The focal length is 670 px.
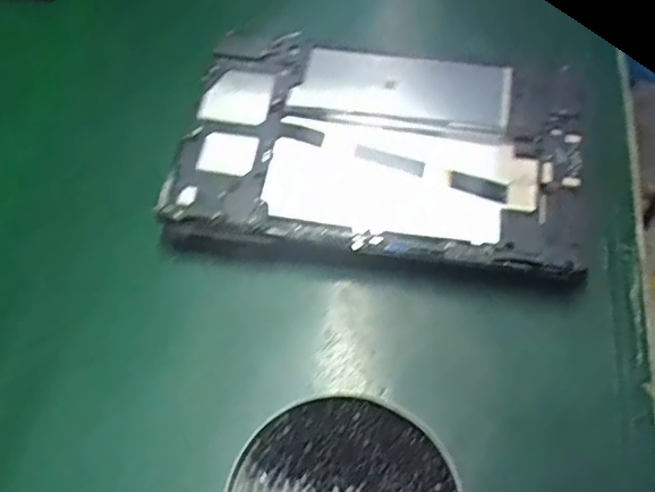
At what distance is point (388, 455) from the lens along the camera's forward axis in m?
0.336

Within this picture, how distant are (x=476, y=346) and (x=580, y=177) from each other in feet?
0.381

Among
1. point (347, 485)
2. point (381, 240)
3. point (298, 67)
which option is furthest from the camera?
point (298, 67)

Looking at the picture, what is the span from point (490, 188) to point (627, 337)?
0.110 m

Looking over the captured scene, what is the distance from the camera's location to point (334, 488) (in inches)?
13.12

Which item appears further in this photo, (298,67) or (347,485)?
(298,67)

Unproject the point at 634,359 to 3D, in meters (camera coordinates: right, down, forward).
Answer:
(0.163, 0.061, 0.355)

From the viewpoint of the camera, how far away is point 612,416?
0.344 meters

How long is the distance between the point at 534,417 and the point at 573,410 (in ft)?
0.067

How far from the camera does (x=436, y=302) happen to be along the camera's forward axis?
372 mm

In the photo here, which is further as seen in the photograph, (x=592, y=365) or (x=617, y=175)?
(x=617, y=175)

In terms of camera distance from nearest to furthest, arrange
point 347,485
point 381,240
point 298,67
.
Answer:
1. point 347,485
2. point 381,240
3. point 298,67

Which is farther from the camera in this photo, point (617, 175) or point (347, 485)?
point (617, 175)

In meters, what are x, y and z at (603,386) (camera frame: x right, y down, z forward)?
(0.145, 0.073, 0.350)

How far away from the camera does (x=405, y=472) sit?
1.094 ft

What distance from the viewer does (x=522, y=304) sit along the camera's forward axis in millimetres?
363

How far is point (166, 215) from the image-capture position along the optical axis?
391mm

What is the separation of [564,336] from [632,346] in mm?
36

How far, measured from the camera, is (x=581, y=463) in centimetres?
34.5

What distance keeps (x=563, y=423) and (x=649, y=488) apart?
4.9cm

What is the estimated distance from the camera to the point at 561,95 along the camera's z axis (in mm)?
406

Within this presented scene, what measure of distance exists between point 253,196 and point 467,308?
0.456ft

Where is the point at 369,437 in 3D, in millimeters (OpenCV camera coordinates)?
(22, 97, 338)
